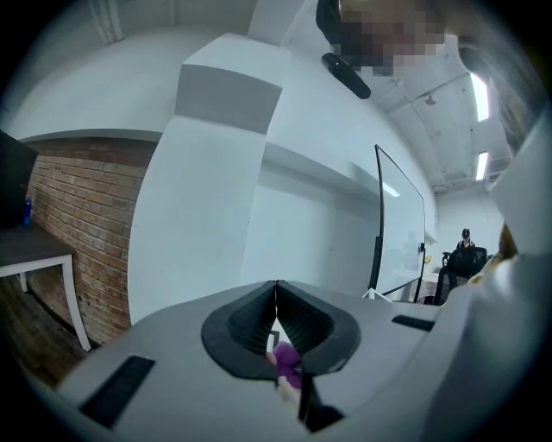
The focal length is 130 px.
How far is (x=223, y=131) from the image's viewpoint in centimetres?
42.6

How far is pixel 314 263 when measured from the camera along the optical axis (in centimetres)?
73.1

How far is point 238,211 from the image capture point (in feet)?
1.417

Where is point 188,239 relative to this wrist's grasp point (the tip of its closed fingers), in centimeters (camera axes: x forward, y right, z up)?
(26.2, -28.8, -1.7)

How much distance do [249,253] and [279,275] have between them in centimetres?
20.5

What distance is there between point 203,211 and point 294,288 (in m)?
0.398

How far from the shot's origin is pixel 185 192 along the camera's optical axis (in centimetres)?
37.7

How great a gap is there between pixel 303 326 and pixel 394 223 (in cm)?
91.6

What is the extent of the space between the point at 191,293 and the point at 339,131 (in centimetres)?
115.8

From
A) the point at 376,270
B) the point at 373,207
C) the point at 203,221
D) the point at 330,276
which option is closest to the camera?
the point at 203,221

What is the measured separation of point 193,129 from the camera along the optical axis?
1.276ft

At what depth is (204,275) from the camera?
14.89 inches

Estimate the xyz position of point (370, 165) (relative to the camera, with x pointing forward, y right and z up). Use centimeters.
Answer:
(82.2, 72.4, 40.0)

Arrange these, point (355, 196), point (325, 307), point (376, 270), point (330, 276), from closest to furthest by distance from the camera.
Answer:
point (325, 307), point (376, 270), point (330, 276), point (355, 196)

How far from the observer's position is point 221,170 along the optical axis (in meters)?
0.420

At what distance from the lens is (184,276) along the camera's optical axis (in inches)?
14.00

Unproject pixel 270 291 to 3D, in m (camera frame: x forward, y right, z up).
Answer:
(0.097, -0.004, -0.060)

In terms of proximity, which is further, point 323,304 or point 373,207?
point 373,207

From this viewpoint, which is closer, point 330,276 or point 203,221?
point 203,221

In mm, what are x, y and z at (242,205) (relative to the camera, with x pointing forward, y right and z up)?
(439, -112, 44)

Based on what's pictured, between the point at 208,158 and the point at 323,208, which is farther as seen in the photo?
the point at 323,208

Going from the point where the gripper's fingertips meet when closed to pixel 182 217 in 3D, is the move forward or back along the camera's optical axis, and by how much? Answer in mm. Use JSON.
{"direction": "forward", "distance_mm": 260}

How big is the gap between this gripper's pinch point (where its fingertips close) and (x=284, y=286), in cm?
1.1

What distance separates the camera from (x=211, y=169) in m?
0.410

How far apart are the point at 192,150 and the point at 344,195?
91.7 cm

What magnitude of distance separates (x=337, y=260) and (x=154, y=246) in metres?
0.955

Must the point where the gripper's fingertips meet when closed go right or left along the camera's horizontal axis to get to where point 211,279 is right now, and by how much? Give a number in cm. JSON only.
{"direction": "left", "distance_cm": 21.9}
